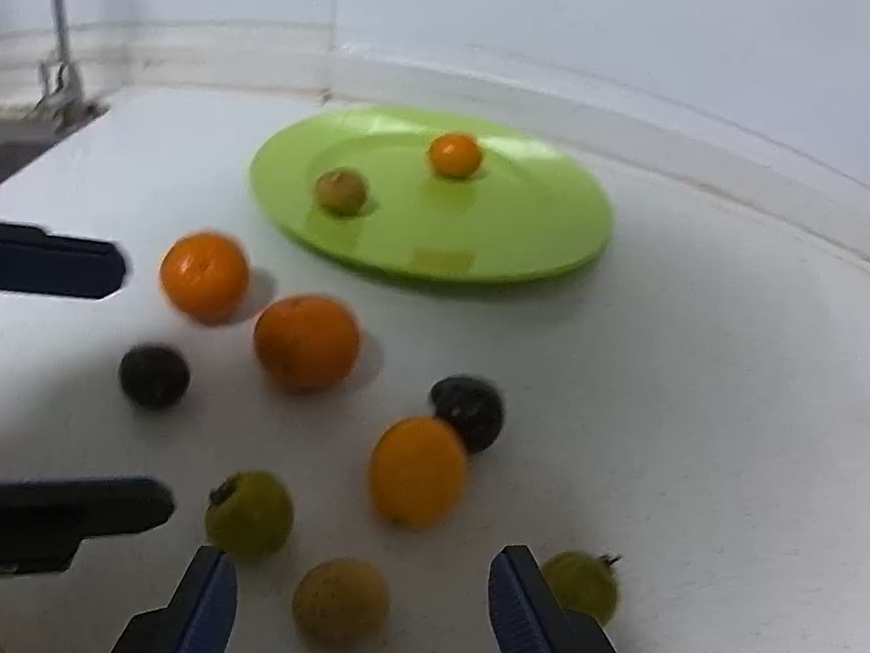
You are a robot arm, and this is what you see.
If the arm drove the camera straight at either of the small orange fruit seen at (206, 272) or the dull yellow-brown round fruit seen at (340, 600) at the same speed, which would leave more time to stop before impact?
the small orange fruit
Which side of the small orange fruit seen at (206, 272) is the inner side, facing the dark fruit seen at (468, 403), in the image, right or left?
right
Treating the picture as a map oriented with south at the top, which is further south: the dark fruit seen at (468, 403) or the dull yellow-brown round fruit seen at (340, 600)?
the dark fruit
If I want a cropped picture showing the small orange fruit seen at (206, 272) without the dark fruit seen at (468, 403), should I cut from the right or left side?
right
